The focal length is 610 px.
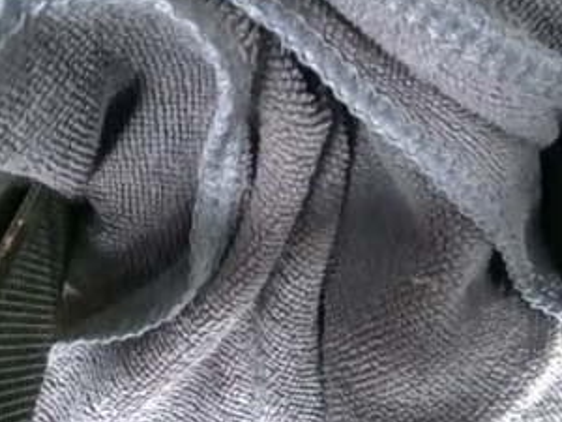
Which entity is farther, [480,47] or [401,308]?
[401,308]

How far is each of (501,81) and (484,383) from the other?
0.05 m

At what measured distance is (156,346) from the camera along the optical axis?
0.11 m

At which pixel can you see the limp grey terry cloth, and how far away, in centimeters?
[304,229], 10.8 centimeters

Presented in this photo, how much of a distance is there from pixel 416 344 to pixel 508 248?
0.075 ft

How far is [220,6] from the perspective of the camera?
86 mm

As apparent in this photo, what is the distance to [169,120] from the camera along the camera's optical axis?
0.09 m

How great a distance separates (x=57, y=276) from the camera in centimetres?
10.2

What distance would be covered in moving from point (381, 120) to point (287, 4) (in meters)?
0.02

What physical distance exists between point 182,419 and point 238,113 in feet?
0.20

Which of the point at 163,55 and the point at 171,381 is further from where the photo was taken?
the point at 171,381

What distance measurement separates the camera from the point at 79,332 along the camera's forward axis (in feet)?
0.35

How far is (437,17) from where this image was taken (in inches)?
3.21

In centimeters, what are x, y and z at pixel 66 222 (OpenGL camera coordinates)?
(-3.7, -0.2, -10.4)

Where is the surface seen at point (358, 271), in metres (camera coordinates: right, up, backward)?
(0.014, -0.011, -0.110)

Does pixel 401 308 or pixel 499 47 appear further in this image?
pixel 401 308

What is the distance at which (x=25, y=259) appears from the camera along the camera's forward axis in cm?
8.9

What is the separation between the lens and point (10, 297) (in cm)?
8.4
